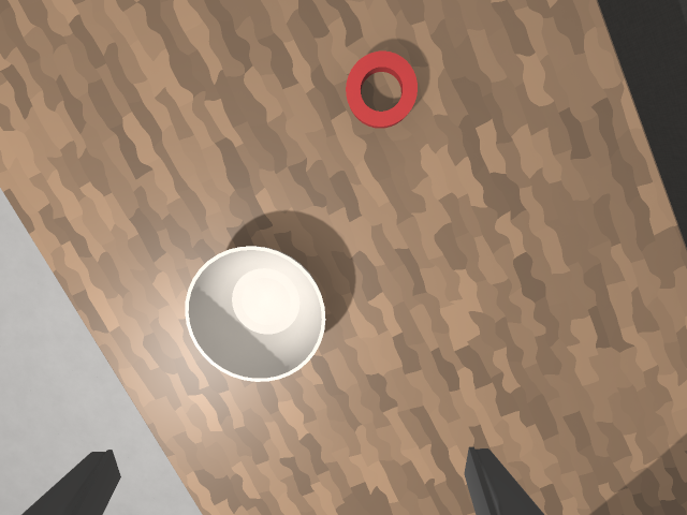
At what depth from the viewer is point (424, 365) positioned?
40.1cm

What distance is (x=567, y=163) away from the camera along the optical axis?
1.173ft

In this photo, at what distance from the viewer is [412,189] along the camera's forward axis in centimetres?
37.0

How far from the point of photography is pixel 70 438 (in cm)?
143.3

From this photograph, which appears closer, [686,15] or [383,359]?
[383,359]

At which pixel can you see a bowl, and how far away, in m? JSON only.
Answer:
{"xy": [254, 313], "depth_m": 0.397}

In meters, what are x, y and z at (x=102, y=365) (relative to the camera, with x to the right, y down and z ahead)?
(-0.741, 0.332, 1.371)

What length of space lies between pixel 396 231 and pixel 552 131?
0.145 m

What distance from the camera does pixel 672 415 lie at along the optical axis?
396 mm

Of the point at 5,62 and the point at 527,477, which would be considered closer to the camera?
the point at 5,62

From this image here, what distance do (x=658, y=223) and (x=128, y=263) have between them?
1.481 ft

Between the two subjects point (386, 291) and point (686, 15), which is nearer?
point (386, 291)

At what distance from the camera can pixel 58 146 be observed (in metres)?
0.382

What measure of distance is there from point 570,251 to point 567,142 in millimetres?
89

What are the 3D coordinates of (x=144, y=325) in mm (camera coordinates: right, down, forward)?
(-183, 63, 411)

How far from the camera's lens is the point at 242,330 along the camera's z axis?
397 mm

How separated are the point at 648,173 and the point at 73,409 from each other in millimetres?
1617

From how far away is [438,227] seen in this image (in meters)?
0.375
